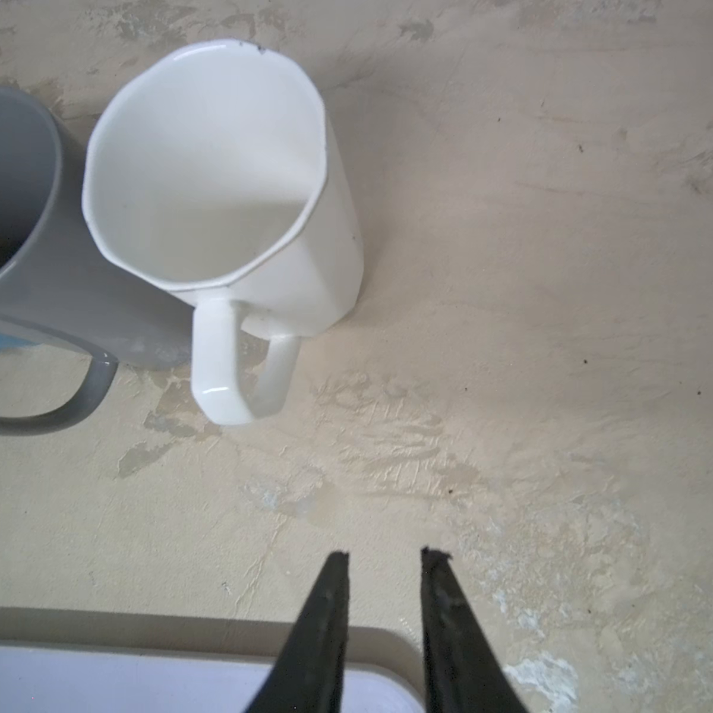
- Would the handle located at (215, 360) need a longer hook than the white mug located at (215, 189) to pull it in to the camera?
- no
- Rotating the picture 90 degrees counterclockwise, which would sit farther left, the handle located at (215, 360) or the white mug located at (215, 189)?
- the white mug
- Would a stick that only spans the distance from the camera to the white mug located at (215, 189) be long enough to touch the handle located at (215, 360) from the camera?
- yes
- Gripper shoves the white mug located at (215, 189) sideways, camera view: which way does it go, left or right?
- left
